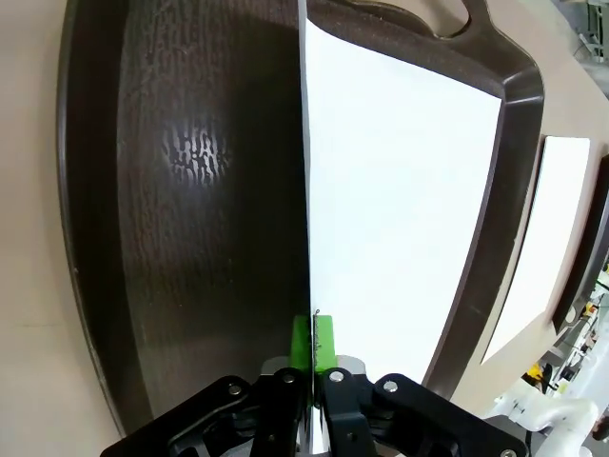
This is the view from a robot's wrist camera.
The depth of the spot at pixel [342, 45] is 13.8 cm.
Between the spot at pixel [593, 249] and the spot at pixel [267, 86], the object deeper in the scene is the spot at pixel [593, 249].
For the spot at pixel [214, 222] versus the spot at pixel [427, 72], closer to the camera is the spot at pixel [214, 222].
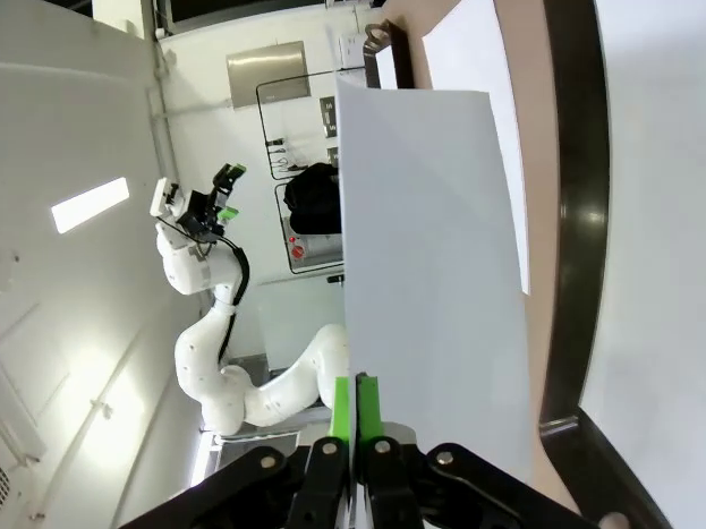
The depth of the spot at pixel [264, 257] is 486.2 cm.
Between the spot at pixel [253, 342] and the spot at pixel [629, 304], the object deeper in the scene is the spot at pixel [253, 342].
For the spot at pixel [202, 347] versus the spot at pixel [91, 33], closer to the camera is the spot at pixel [202, 347].
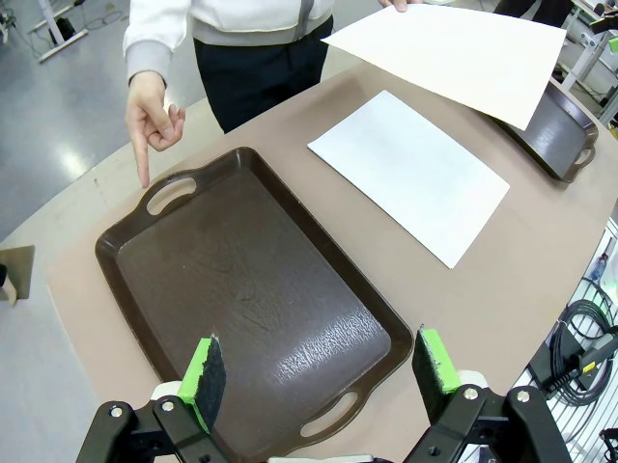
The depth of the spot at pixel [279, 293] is 45.4 cm.
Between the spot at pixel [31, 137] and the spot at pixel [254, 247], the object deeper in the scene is the spot at pixel [31, 137].
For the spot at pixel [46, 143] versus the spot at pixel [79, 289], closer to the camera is the spot at pixel [79, 289].
